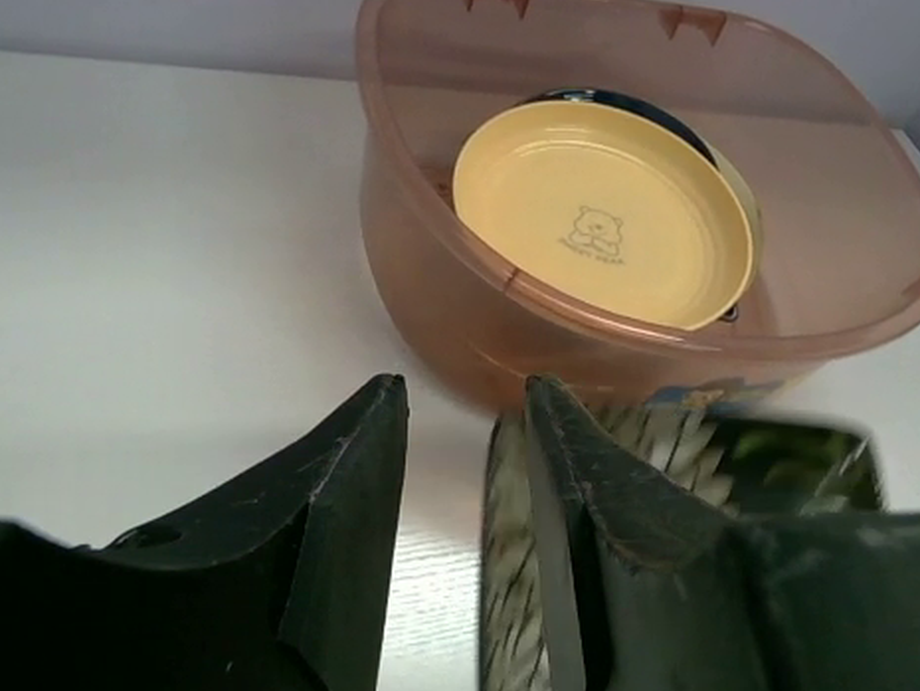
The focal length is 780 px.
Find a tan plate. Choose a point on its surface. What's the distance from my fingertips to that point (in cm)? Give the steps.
Where the fingertips would meet: pixel (461, 386), depth ≈ 14.9 cm
Tan plate: pixel (586, 193), depth ≈ 52.0 cm
Ahead = object depth − fingertip depth = 52.0 − 14.9 = 37.1 cm
Right of the fingertips ≈ 6.9 cm
Down from the fingertips ≈ -8.9 cm
Straight-line distance = √(ahead² + right² + down²) = √(37.1² + 6.9² + (-8.9)²) = 38.8 cm
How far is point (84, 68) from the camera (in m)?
0.603
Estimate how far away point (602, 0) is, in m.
0.596
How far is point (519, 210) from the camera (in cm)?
49.2
